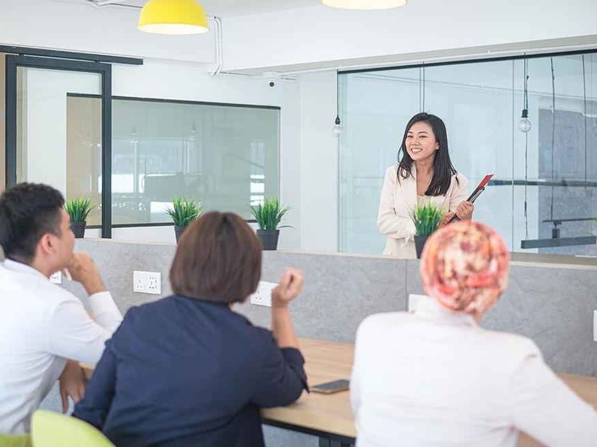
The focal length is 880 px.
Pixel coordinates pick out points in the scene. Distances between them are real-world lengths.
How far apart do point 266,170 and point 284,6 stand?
196 centimetres

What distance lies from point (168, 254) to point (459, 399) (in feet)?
7.54

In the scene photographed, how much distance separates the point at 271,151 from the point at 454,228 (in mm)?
7011

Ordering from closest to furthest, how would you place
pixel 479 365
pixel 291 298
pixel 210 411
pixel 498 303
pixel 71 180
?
pixel 479 365
pixel 210 411
pixel 291 298
pixel 498 303
pixel 71 180

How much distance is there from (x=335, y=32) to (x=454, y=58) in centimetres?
97

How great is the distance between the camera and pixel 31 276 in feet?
8.18

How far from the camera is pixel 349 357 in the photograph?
2.95m

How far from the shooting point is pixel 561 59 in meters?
6.64

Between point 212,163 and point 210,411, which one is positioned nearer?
point 210,411

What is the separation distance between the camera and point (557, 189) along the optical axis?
6.78 meters

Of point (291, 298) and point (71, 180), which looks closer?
point (291, 298)

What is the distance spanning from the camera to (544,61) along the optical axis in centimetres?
672

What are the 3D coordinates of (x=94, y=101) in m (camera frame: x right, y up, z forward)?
(-1.68, 1.00, 7.23)

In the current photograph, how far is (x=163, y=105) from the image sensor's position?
7785 millimetres

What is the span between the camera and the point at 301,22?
714 centimetres

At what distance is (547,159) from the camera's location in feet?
22.3

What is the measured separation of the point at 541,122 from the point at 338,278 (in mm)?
4127

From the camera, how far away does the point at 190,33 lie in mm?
4482

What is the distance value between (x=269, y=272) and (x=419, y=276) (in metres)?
0.68

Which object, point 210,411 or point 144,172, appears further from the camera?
point 144,172

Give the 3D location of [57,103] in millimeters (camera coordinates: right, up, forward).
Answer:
(-1924, 965, 7029)

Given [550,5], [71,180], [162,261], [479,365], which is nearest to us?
[479,365]

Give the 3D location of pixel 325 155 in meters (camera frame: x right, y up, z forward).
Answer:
(0.26, 0.65, 8.39)
